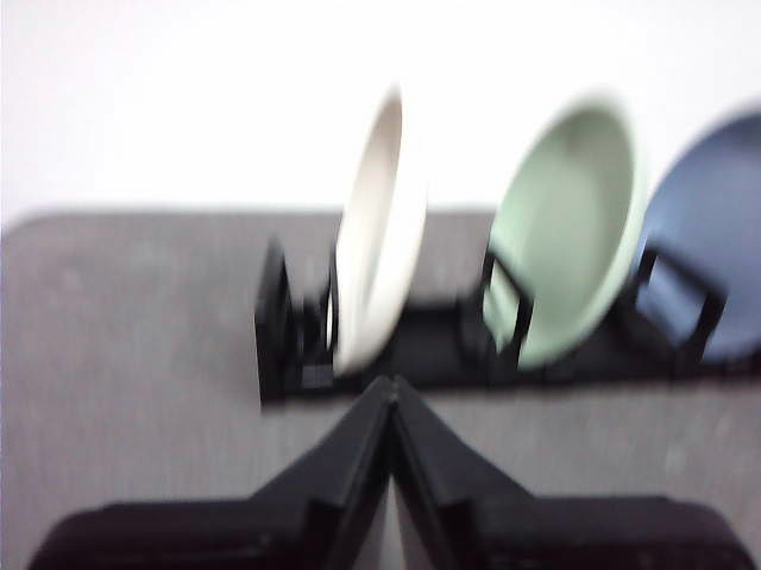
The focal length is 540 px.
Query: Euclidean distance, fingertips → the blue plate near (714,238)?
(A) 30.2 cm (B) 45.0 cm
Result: B
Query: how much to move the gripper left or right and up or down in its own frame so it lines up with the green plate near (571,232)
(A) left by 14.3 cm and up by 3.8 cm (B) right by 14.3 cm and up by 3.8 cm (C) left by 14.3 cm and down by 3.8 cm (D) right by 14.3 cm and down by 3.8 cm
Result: D
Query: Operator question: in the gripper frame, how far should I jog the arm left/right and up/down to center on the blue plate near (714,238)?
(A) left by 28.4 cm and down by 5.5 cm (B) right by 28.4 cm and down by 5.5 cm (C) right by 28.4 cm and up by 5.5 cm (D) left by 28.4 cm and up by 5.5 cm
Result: B
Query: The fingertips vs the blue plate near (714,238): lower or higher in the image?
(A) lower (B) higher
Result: A
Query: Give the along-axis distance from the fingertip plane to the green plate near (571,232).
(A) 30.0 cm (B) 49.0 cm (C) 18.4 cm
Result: A
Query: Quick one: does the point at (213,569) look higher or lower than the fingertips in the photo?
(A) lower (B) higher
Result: A
